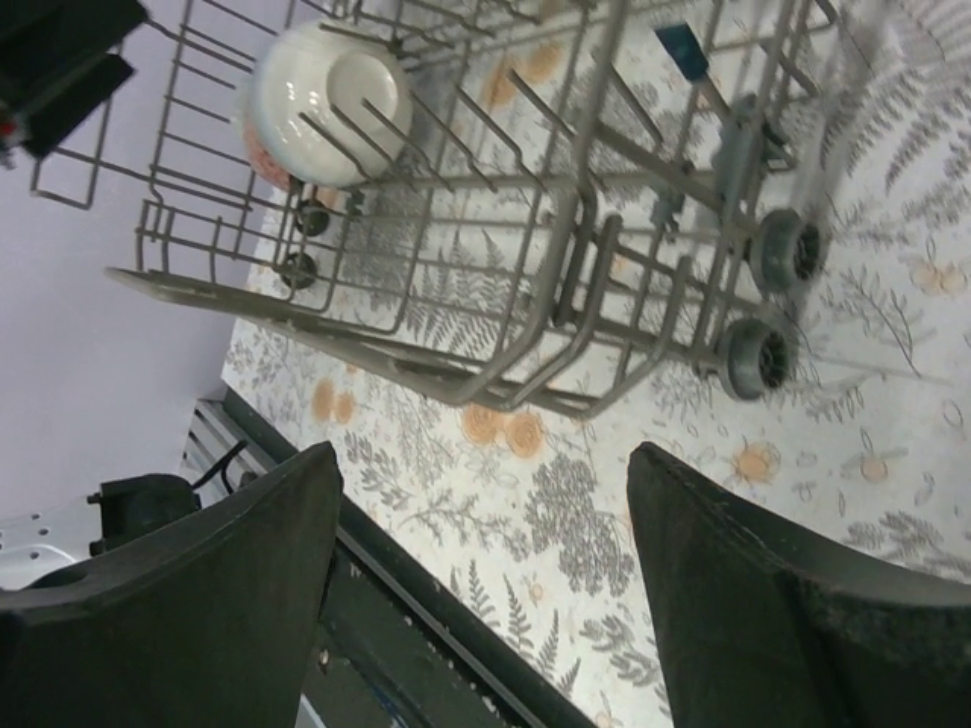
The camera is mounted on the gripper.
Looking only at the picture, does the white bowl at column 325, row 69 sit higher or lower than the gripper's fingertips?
higher

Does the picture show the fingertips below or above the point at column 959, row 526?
above

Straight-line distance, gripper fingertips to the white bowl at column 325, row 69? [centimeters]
approximately 36.8 centimetres

